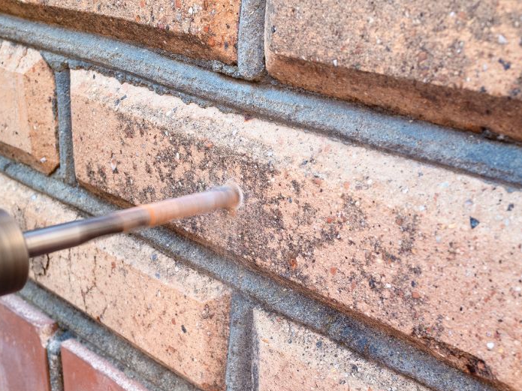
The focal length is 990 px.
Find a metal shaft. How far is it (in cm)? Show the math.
Pixel: (131, 220)
Edges: (27, 244), (240, 193)
Size in the image = √((240 − 27)² + (244 − 193)²) = 219 px
Real size ≈ 9.6 cm
Depth = focal length × real size / size in the image = 990 × 9.6 / 219 = 43.4 cm
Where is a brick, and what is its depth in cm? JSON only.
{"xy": [119, 280], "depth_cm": 58.7}
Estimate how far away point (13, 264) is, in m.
0.393
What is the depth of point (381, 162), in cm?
44.2
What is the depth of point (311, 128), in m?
0.467
